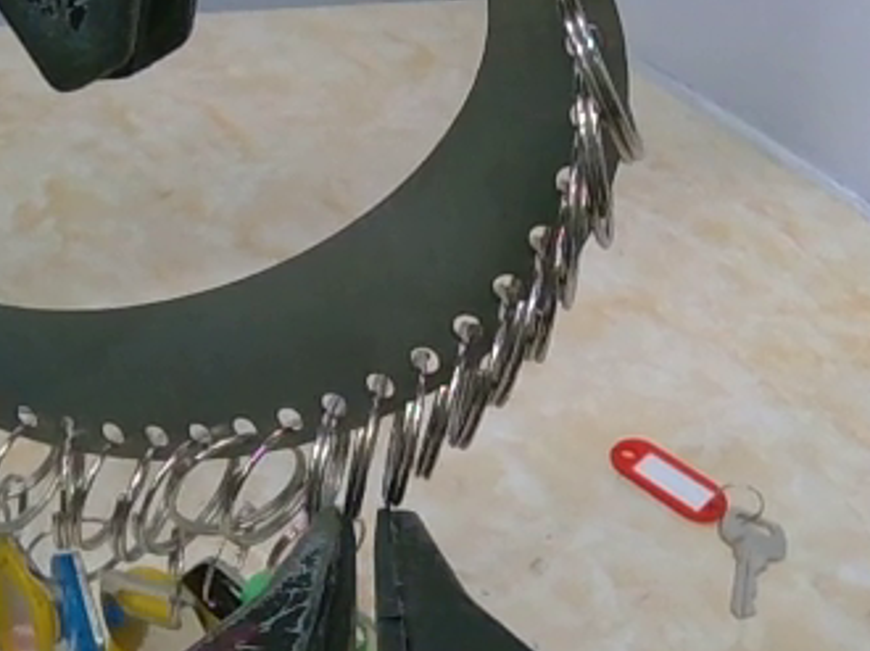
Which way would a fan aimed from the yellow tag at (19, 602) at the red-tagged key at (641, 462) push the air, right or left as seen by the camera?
right
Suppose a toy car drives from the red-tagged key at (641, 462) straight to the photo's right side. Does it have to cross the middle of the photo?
no
